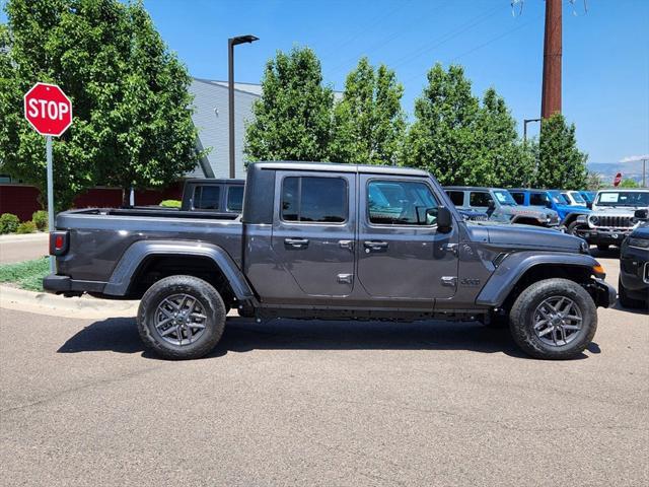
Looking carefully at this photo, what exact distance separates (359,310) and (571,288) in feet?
7.04

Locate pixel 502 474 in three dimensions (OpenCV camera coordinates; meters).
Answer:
(1.05, 1.36, 3.10)

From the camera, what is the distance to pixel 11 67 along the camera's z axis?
1316 centimetres

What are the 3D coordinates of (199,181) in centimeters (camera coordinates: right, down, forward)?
(-269, -134, 1134)

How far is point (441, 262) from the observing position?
5285mm

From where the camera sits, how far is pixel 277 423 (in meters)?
3.76

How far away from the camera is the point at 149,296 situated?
509 centimetres

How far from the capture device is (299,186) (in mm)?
5336

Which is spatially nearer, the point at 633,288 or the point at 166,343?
the point at 166,343

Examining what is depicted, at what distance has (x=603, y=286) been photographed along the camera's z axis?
18.1ft

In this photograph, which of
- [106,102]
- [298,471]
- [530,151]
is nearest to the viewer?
[298,471]

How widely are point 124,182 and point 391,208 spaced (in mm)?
13563

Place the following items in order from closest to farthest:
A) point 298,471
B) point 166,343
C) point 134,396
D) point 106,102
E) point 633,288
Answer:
point 298,471 → point 134,396 → point 166,343 → point 633,288 → point 106,102

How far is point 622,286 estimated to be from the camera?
8172 millimetres

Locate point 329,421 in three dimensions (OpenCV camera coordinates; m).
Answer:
(0.03, 1.29, 3.80)

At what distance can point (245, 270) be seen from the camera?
5.23 metres

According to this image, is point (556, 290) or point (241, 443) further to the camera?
point (556, 290)

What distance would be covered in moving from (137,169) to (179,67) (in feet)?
14.3

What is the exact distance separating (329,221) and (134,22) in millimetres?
14478

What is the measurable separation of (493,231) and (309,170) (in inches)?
77.8

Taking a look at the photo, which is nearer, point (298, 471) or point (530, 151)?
point (298, 471)

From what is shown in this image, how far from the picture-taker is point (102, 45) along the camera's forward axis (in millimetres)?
13391

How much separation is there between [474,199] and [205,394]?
1520 cm
